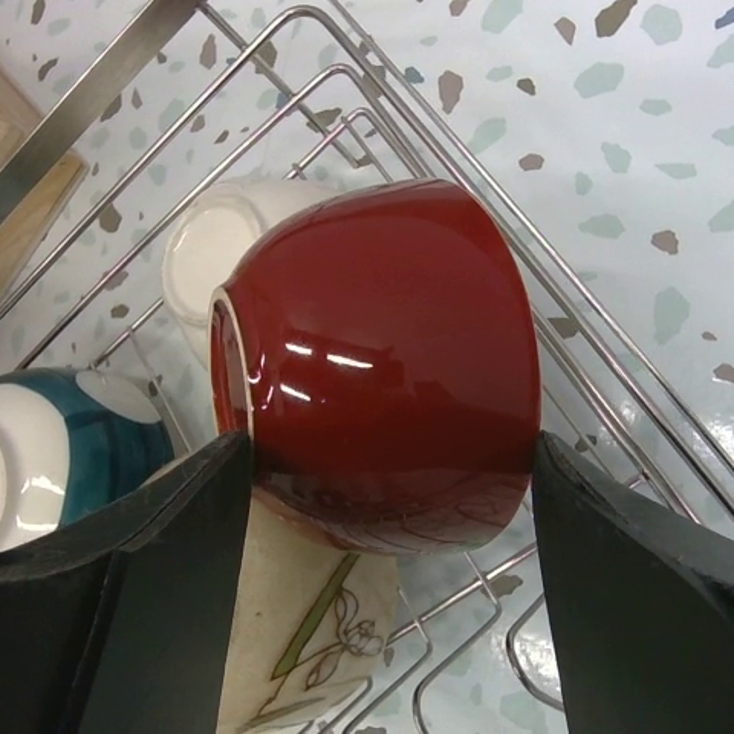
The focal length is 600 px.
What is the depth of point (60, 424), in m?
0.241
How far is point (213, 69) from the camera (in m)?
0.333
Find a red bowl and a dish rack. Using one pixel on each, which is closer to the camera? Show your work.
Red bowl: at (375, 366), depth ≈ 12.8 cm
Dish rack: at (606, 390), depth ≈ 23.7 cm
Depths: 12.8 < 23.7
Answer: red bowl
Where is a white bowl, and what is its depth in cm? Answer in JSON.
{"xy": [225, 220], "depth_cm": 23.5}
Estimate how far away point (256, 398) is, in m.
0.132
